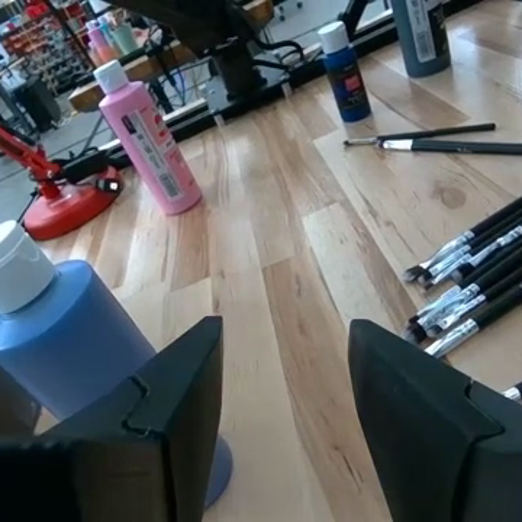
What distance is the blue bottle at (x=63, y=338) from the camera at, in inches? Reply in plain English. The blue bottle at (x=63, y=338) lies at roughly 6.6 in from the camera.
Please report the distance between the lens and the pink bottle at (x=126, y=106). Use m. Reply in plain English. The estimated depth of the pink bottle at (x=126, y=106) from the camera is 0.449 m.
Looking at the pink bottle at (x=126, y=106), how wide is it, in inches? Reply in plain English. Side to side, the width of the pink bottle at (x=126, y=106) is about 1.9 in.
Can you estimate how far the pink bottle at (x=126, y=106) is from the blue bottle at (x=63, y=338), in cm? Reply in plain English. The real-world distance between the blue bottle at (x=63, y=338) and the pink bottle at (x=126, y=106) is approximately 33.8 cm.
